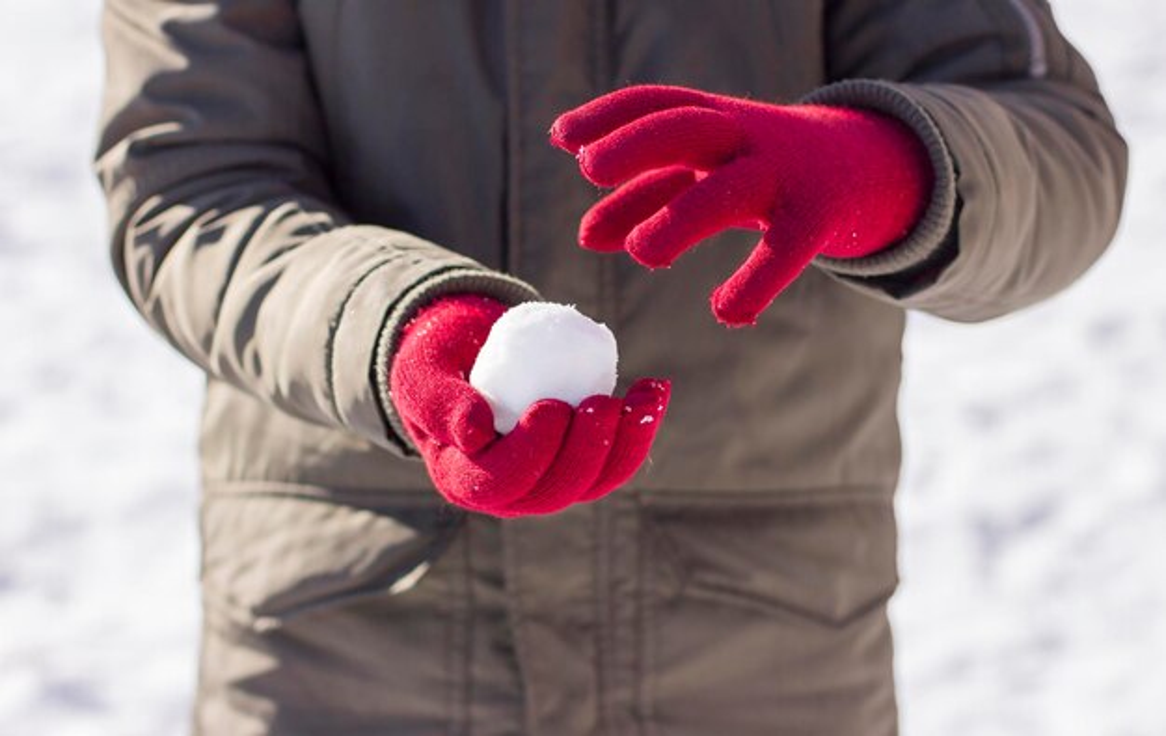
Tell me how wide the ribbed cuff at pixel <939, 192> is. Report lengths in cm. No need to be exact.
9
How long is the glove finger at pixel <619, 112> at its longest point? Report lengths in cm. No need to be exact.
8
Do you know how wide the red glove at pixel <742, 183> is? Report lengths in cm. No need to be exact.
10
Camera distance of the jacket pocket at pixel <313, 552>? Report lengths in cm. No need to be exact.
139
